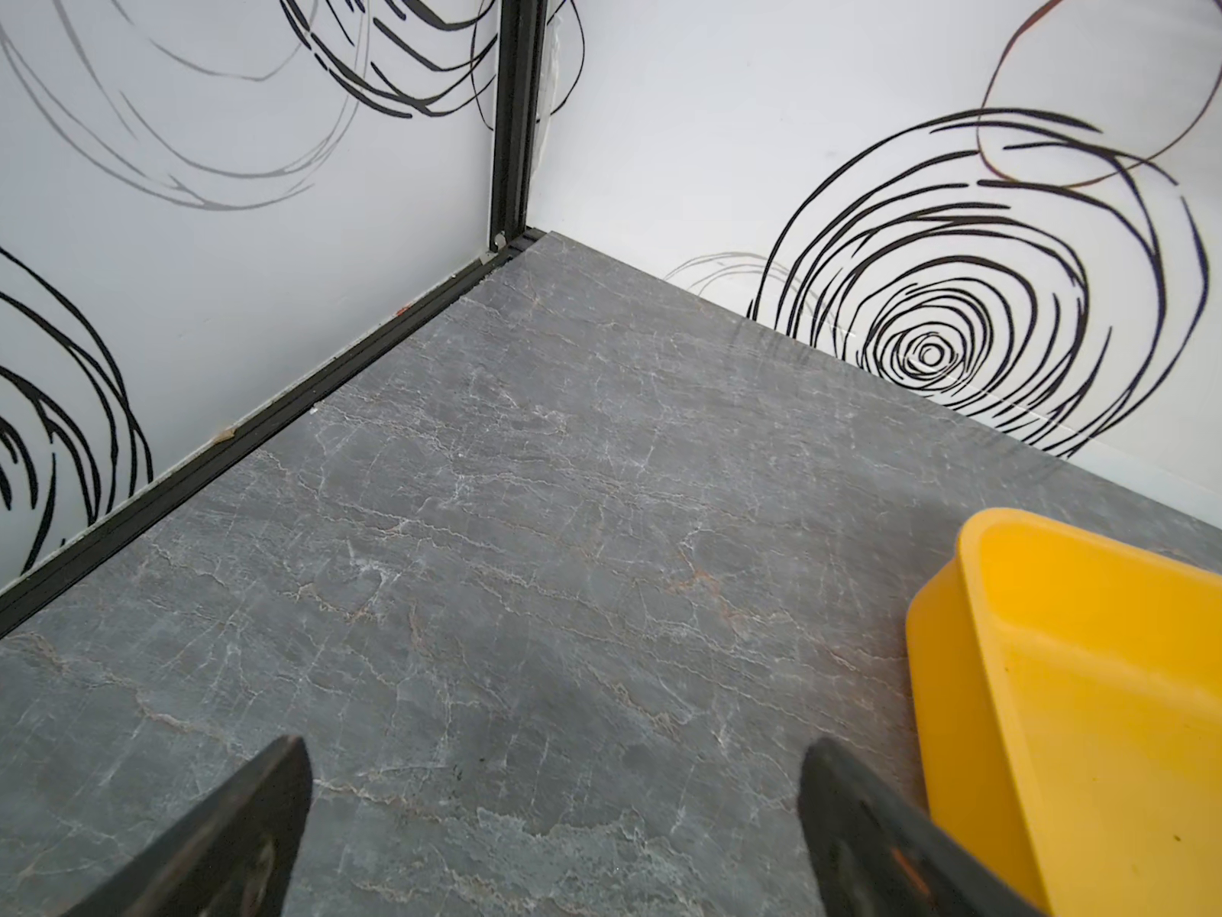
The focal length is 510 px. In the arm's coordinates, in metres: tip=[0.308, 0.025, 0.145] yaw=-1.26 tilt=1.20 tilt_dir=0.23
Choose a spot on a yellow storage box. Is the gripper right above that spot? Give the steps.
Yellow storage box: at (1103, 666)
Going straight down, the gripper lands at: (489, 858)
Error right in the picture ≈ 0.342 m
Error up in the picture ≈ 0.086 m
Picture right, in the arm's axes = (cos(yaw), sin(yaw)) = (cos(-1.26), sin(-1.26)) = (0.306, -0.952)
Picture up, in the arm's axes = (-sin(yaw), cos(yaw)) = (0.952, 0.306)
Move = error right × picture right + error up × picture up = 0.342 × (0.306, -0.952) + 0.086 × (0.952, 0.306) = (0.187, -0.299) m
Goal = tip + move = (0.308, 0.025) + (0.187, -0.299) = (0.495, -0.274) m
Length of the move = √(0.187² + (-0.299)²) = 0.353 m
Lined up (within 0.02 m)? 0.353 ≥ 0.02, so no
